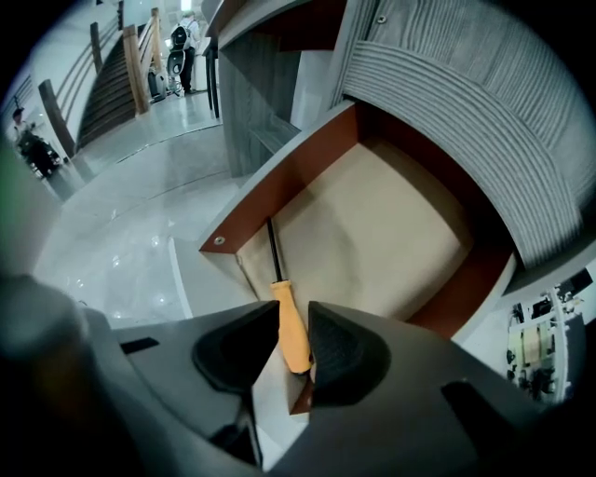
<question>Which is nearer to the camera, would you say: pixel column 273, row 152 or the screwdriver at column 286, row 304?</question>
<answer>screwdriver at column 286, row 304</answer>
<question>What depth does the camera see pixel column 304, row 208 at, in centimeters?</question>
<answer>16.2</answer>
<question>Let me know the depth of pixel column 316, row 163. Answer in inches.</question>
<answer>5.6</answer>
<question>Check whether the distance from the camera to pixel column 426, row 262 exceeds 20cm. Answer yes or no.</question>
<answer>No.</answer>
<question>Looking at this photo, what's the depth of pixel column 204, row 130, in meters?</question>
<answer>0.515</answer>
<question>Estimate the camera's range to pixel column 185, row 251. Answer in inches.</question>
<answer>4.6</answer>
